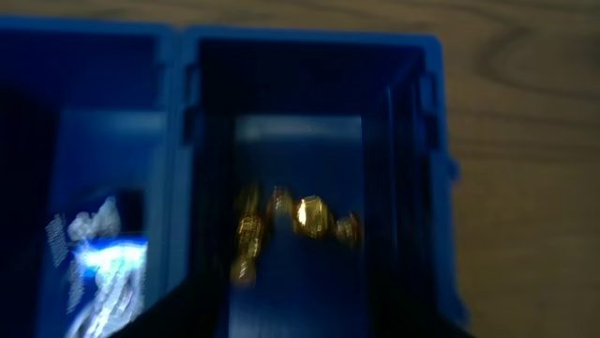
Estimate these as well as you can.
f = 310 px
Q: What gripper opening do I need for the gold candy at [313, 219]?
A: about 0.9 inches
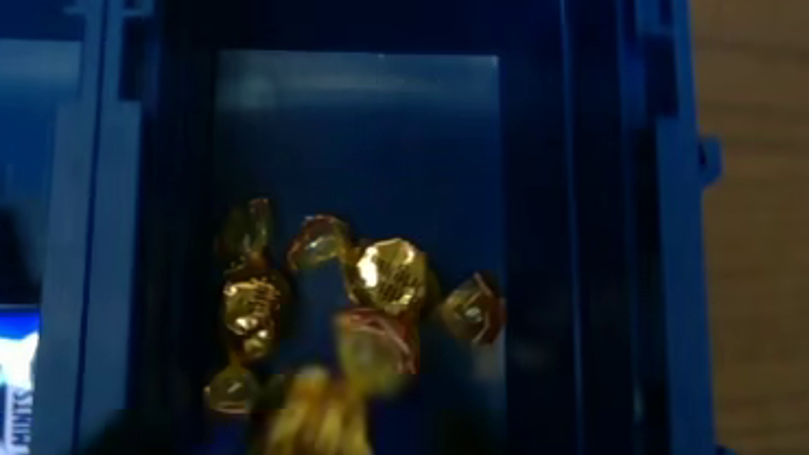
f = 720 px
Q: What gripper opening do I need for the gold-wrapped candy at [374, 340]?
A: about 0.8 inches
